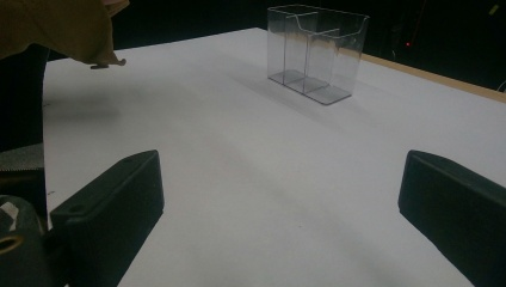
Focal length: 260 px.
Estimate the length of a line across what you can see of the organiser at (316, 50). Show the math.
Actual span: about 13.0 cm
Edge pixels: (268, 48), (360, 62)
Apparent span = sqrt((360 - 268)^2 + (62 - 48)^2) = 93 px
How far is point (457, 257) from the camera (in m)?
0.07
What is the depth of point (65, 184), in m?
0.22
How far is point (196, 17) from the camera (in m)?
0.65
